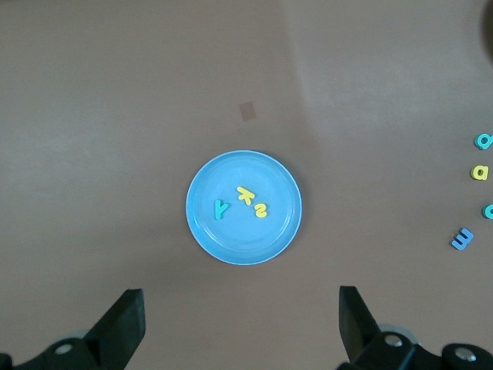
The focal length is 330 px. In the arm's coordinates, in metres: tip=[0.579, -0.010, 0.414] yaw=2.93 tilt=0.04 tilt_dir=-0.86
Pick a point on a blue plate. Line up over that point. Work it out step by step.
Blue plate: at (244, 242)
Spot straight below the gripper: (265, 189)
Error right in the image ~ -0.038 m
Error up in the image ~ -0.094 m
Image right, in the arm's axes = (cos(yaw), sin(yaw)) = (cos(2.93), sin(2.93)) = (-0.978, 0.210)
Image up, in the arm's axes = (-sin(yaw), cos(yaw)) = (-0.210, -0.978)
Move = error right * image right + error up * image up = -0.038 * (-0.978, 0.210) + (-0.094) * (-0.210, -0.978) = (0.057, 0.084) m
Goal = tip + move = (0.579, -0.010) + (0.057, 0.084) = (0.636, 0.074) m
Length of the move = sqrt(0.057**2 + 0.084**2) = 0.102 m
Lined up before the move (within 0.02 m)? 0.102 >= 0.02, so no
